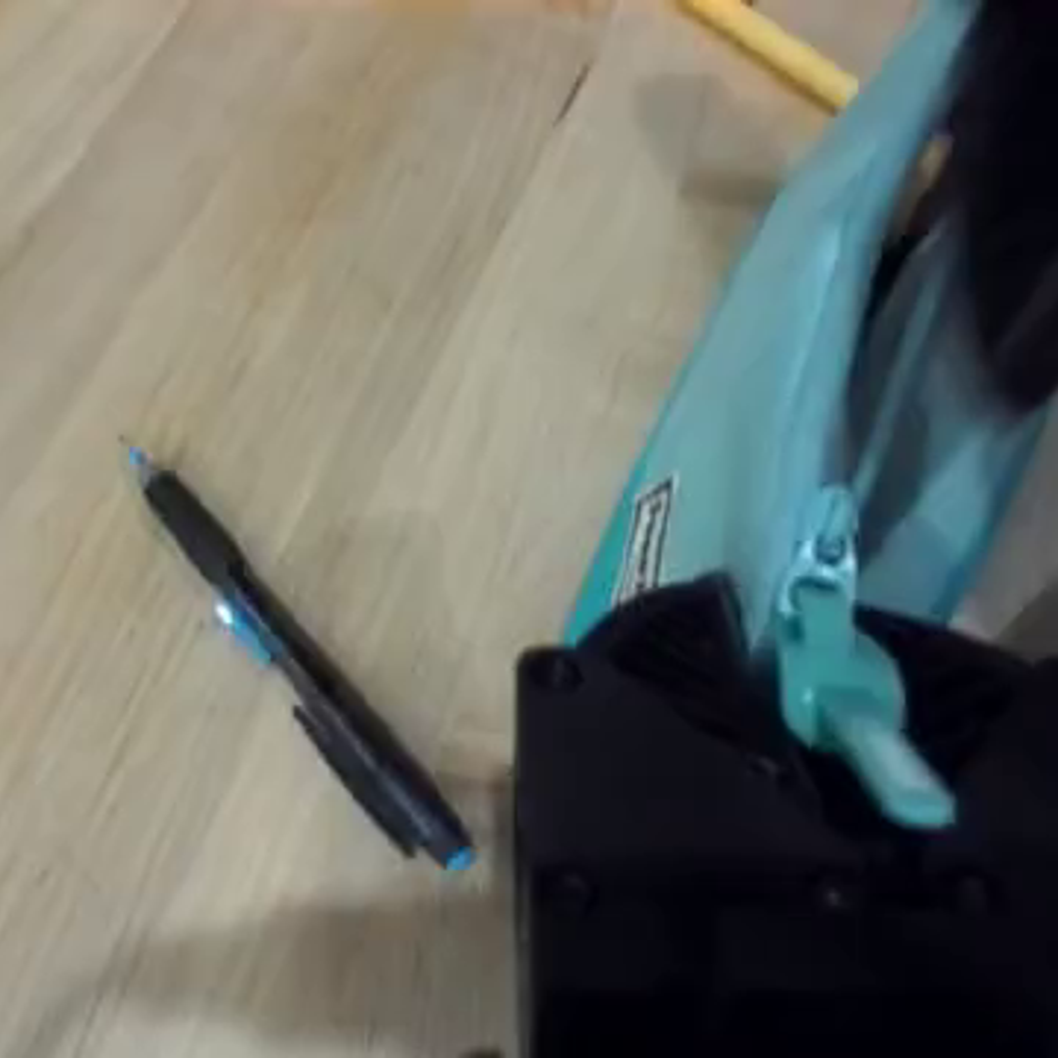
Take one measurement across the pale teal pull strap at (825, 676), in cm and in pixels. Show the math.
Actual span ≈ 1.8 cm
Edges: (779, 692), (888, 655)
Span in pixels = sqrt((888 - 779)^2 + (692 - 655)^2) = 115 px
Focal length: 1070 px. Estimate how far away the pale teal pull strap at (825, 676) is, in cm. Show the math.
Distance from the camera = focal length * actual span / span in pixels = 1070 * 1.8 / 115 = 16.7 cm
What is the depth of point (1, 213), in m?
0.336
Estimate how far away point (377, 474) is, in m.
0.296
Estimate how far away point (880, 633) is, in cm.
17.1
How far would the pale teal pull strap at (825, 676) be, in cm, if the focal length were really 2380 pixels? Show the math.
Distance from the camera = focal length * actual span / span in pixels = 2380 * 1.8 / 115 = 37.3 cm
